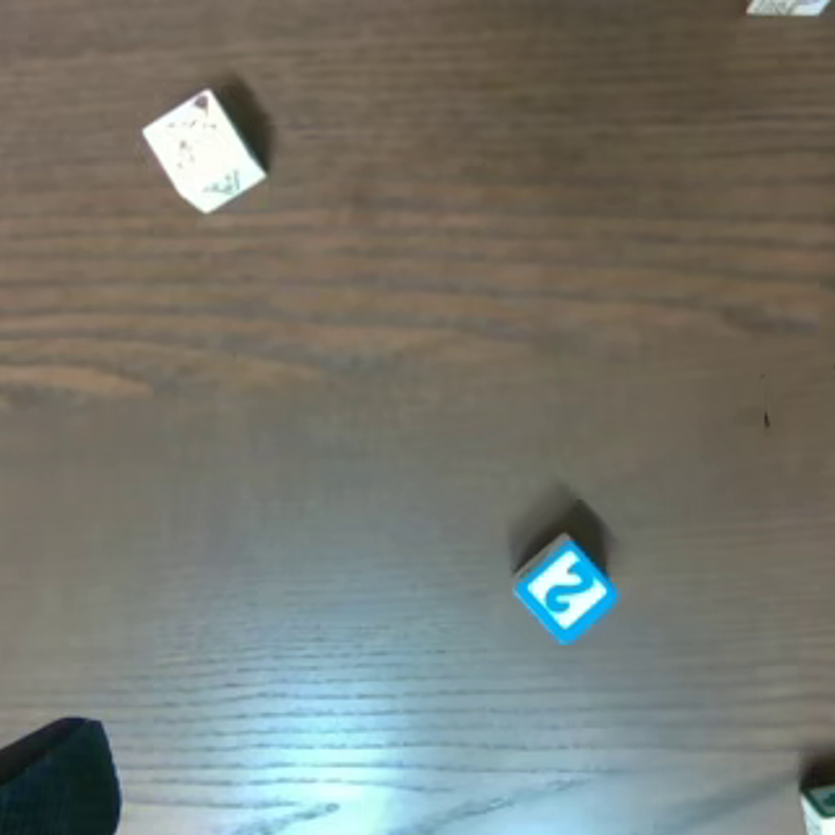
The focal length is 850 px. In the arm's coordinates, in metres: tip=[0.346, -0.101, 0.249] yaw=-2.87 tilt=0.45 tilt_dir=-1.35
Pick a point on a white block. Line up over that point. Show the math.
White block: pixel (212, 167)
Spot straight below the gripper: (475, 546)
Gap right in the image ≈ -0.103 m
Gap up in the image ≈ 0.146 m
Image right, in the arm's axes = (cos(yaw), sin(yaw)) = (cos(-2.87), sin(-2.87)) = (-0.963, -0.268)
Image up, in the arm's axes = (-sin(yaw), cos(yaw)) = (0.268, -0.963)
Move = gap right × image right + gap up × image up = -0.103 × (-0.963, -0.268) + 0.146 × (0.268, -0.963) = (0.138, -0.113) m
Target = tip + move = (0.346, -0.101) + (0.138, -0.113) = (0.484, -0.214) m
Length of the move = √(0.138² + (-0.113)²) = 0.178 m
Lined up before the move (within 0.02 m)? 0.178 ≥ 0.02, so no
